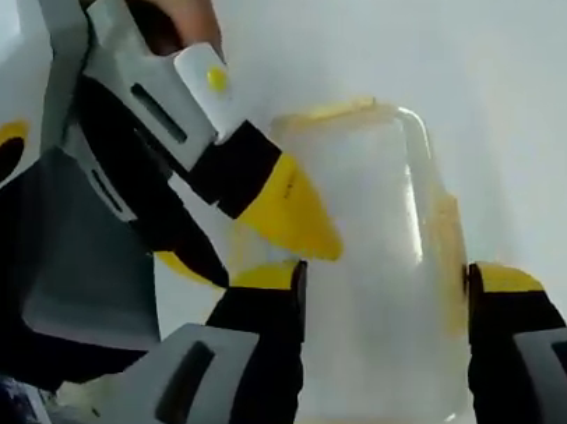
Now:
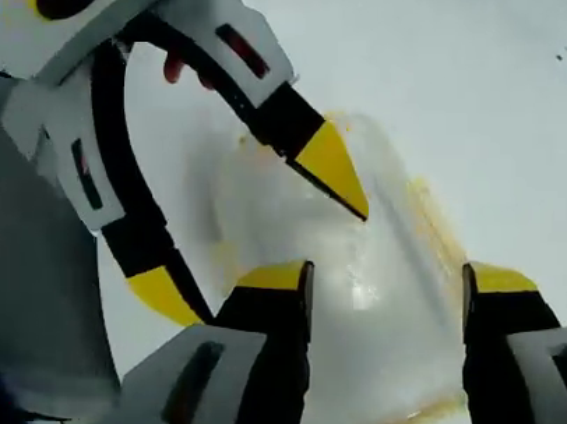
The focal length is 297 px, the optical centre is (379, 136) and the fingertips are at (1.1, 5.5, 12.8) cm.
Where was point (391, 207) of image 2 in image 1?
[418, 211]
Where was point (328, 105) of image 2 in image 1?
[377, 94]
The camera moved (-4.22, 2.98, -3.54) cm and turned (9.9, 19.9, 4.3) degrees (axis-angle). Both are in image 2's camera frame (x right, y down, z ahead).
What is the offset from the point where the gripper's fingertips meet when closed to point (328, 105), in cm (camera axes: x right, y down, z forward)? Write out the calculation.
Same point in image 1: (377, 94)
Lens distortion: small
Without the rotation = (377, 94) rotated by (-9.9, -19.9, -4.3) degrees = (268, 149)
Disparity in x = 268 - 328 = -60 px
Pixels from centre = 268 - 379 = -111 px
Depth = (focal length * move right - pixels from centre * move ahead) / disparity = (297 * (-4.22) - (-111) * (-3.54)) / (-60) = (-1253.34 - 392.94) / (-60) = -1646.28 / (-60) = 27.4 cm
Right of the camera = (x - centre x) * depth / focal length = (328 - 379) * 27.4 / 297 = -4.7 cm
Down from the camera = (y - centre y) * depth / focal length = (105 - 136) * 27.4 / 297 = -2.9 cm
Offset = (right, down, depth) - fingertips = (-4.7, -2.9, 27.4) - (1.1, 5.5, 12.8) = (-5.8, -8.4, 14.6) cm
Would closing now pinch that exact spot? no
